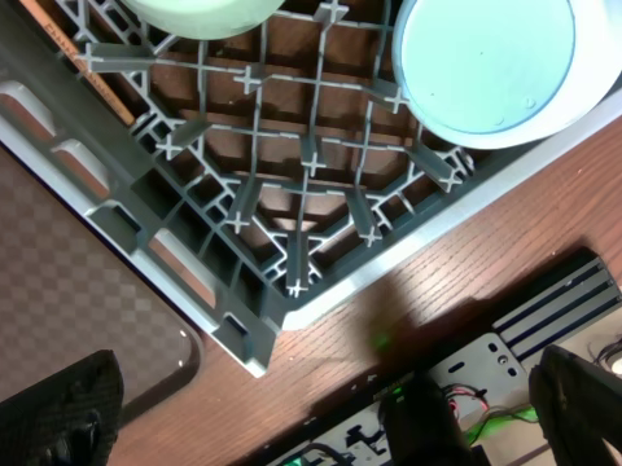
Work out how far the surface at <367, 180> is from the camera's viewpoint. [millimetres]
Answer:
315 millimeters
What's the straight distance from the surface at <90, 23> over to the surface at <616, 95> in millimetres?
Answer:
342 millimeters
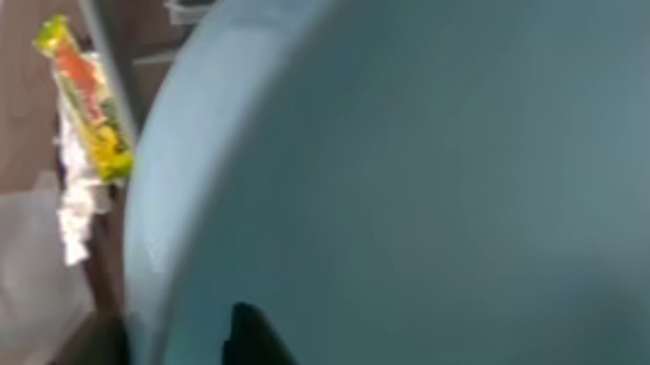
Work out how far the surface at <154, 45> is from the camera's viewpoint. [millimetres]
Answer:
316 millimeters
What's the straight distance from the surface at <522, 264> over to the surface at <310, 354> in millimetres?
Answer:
42 millimeters
